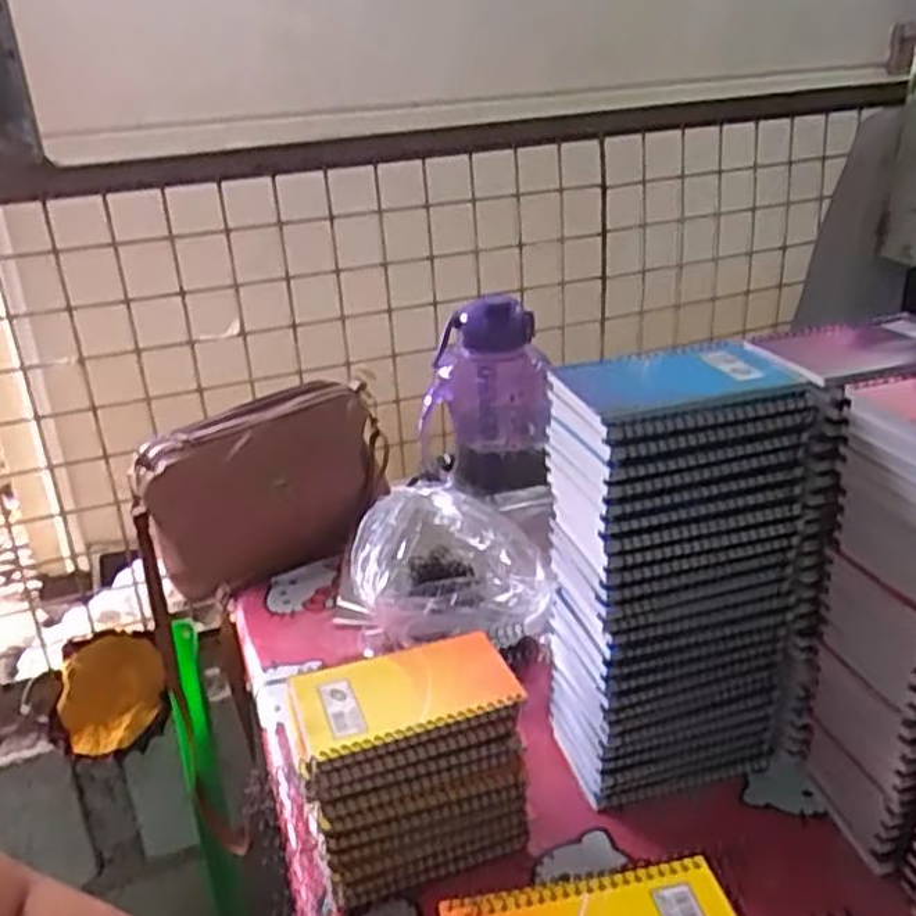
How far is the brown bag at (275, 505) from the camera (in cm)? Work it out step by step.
Endpoints: (132, 514), (377, 421)
Actual size: about 27.2 cm
Apparent size = sqrt((377 - 132)^2 + (514 - 421)^2) = 262 px
Focal length: about 900 px
Depth = focal length * actual size / apparent size = 900 * 27.2 / 262 = 93.4 cm
